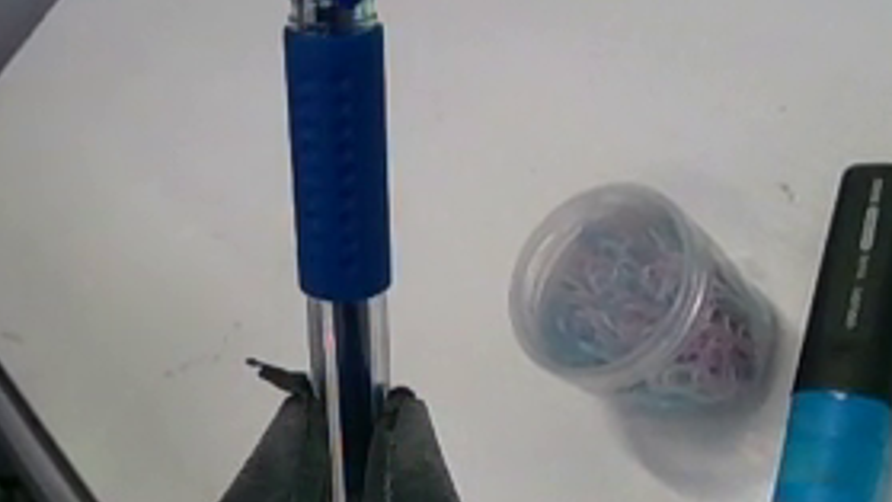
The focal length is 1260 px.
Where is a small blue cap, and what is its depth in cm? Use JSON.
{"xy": [842, 436], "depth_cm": 33.0}
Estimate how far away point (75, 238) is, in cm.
57.9
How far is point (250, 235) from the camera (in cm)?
51.3
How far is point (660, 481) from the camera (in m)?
0.37
